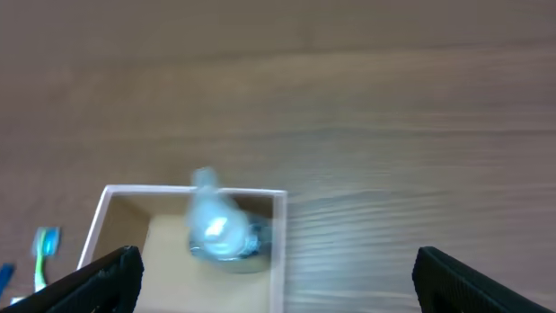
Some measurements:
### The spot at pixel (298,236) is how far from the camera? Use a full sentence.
The camera is separated from the spot at pixel (298,236) by 36.3 cm.

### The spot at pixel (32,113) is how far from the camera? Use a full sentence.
The camera is separated from the spot at pixel (32,113) by 49.0 cm.

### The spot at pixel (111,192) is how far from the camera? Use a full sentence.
The camera is separated from the spot at pixel (111,192) by 29.9 cm.

